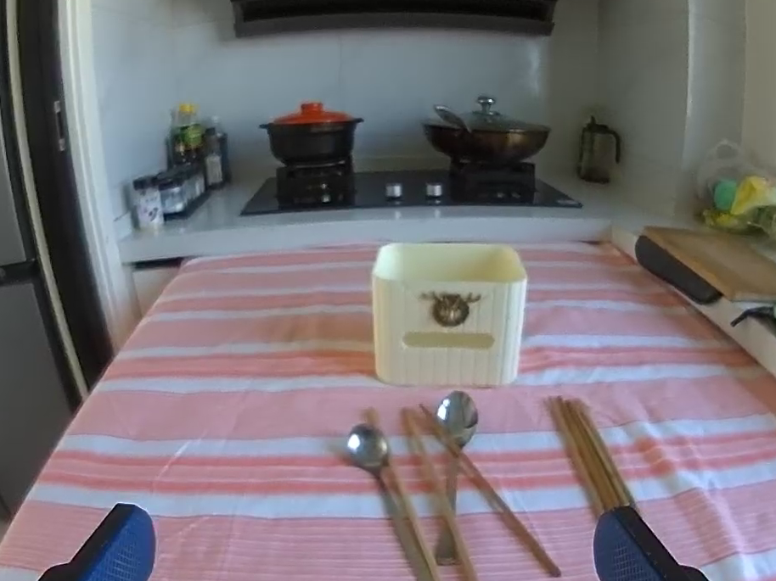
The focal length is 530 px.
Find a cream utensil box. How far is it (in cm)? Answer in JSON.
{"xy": [449, 306], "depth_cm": 52.5}
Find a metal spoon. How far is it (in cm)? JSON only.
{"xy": [368, 448], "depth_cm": 46.5}
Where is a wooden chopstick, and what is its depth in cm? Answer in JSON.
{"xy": [411, 425], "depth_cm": 51.2}
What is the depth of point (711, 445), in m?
0.456
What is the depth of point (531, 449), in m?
0.475
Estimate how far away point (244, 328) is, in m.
0.710
